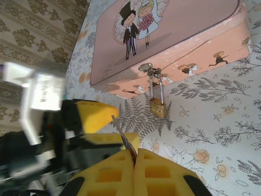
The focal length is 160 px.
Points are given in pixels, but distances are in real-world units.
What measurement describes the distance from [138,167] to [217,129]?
0.175 meters

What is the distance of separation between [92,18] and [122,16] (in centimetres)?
37.7

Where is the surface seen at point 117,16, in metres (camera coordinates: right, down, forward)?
(-0.027, -0.151, 0.295)

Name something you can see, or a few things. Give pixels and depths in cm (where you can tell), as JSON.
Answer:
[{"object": "padlock", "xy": [157, 108], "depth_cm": 25.6}, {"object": "small key", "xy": [122, 133]}]

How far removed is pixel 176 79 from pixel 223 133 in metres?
0.107

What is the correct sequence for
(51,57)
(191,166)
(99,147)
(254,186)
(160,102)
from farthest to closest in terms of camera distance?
(51,57), (160,102), (191,166), (254,186), (99,147)

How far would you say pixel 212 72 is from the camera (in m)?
0.233

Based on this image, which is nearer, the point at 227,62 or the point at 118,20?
the point at 227,62

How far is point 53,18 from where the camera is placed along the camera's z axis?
2.123ft

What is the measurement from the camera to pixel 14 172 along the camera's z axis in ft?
0.487

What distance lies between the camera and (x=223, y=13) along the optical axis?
0.155 m

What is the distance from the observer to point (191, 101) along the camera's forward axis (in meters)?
0.242

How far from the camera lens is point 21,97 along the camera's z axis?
58.7cm

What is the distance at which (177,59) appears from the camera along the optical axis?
0.209m

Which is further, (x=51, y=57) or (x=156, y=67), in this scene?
(x=51, y=57)

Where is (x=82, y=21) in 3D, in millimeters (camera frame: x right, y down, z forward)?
(-228, -357, 734)

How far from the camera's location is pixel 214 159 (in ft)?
0.652

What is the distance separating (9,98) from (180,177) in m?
0.679
